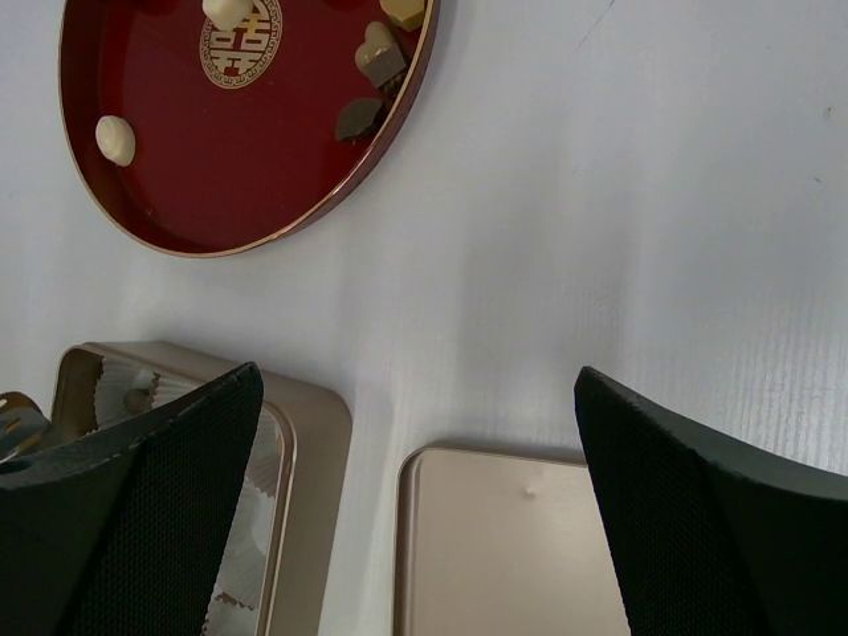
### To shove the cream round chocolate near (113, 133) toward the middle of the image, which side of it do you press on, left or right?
left

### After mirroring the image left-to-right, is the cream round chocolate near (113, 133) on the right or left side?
right

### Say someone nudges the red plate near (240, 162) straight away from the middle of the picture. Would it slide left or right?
left

